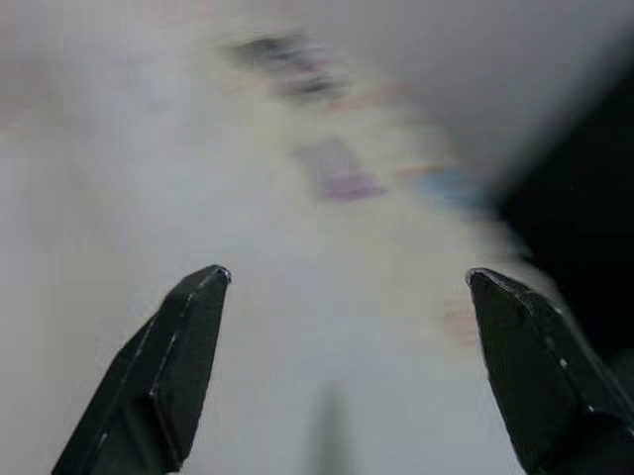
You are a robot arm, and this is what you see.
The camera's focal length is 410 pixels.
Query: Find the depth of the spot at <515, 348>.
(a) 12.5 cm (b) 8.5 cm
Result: b
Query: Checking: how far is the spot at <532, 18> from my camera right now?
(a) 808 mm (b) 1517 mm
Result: a
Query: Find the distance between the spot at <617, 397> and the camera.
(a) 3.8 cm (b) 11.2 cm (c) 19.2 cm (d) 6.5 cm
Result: d
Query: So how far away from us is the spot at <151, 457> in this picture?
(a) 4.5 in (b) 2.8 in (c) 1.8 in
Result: b
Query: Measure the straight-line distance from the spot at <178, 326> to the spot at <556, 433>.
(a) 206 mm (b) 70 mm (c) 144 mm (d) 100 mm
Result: b
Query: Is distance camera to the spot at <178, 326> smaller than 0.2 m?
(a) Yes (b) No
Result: a
